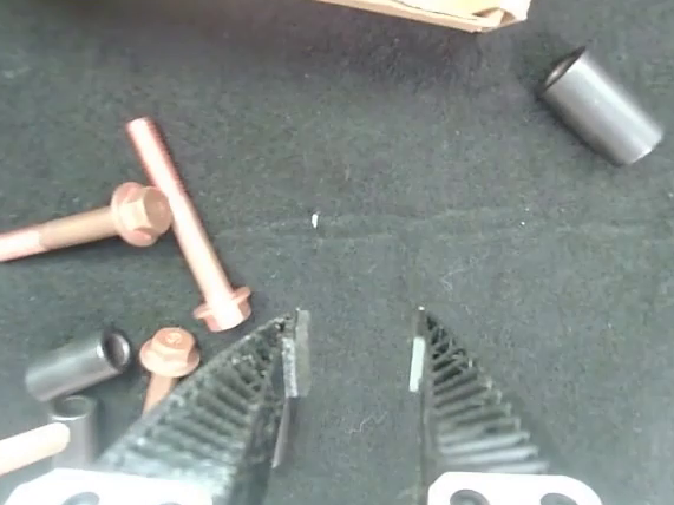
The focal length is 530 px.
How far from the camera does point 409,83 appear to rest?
0.577 feet

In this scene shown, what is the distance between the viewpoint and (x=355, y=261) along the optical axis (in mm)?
197

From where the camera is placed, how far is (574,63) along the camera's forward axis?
0.526 ft

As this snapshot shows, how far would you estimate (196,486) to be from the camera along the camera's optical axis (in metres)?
0.079

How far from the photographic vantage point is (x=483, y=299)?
19.6cm

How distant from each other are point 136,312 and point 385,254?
0.335 feet

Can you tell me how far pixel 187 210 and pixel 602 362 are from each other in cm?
15.9

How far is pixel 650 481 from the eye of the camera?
0.212 m

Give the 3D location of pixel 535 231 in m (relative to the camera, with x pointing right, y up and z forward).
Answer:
(0.068, 0.007, 0.186)

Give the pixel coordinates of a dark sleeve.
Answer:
(601, 106)

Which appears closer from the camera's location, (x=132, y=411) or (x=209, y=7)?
(x=209, y=7)

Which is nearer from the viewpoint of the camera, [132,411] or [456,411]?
[456,411]

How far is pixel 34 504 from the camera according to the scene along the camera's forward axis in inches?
2.91

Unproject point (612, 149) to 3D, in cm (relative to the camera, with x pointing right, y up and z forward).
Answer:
(8.6, 3.2, 17.0)

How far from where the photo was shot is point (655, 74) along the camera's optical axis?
0.166 m

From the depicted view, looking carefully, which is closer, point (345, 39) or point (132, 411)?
point (345, 39)

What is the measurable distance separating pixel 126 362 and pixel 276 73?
126mm

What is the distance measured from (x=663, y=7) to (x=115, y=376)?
237 mm
